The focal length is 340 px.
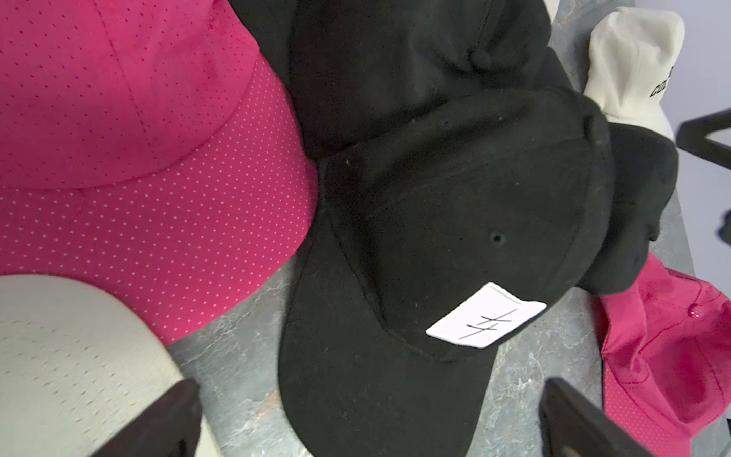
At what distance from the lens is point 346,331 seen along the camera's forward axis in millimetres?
222

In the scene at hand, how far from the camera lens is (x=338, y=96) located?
192 mm

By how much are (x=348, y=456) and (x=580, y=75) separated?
0.47m

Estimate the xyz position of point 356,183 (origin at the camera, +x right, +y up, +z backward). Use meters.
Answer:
(-0.005, 0.024, -0.188)

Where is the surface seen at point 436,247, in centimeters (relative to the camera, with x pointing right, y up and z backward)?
(3.7, -0.9, -18.1)

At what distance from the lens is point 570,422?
0.09 meters

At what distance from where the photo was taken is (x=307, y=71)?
0.20 metres

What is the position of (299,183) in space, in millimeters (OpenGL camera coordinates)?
(-41, 26, -211)

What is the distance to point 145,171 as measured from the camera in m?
0.15

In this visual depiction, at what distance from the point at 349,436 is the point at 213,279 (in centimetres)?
12.2

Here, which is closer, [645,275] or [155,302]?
[155,302]

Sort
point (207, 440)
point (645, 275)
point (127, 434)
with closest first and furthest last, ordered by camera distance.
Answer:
1. point (127, 434)
2. point (207, 440)
3. point (645, 275)

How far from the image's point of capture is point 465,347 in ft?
0.72

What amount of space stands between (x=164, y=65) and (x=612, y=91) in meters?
0.49

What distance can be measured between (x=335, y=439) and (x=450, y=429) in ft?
0.30

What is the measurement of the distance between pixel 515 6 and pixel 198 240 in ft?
0.83

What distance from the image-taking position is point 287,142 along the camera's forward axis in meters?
0.21

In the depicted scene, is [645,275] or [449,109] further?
[645,275]

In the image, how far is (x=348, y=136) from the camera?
19.8cm

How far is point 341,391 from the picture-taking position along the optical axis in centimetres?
21.7

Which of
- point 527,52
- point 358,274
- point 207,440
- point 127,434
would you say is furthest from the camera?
point 527,52
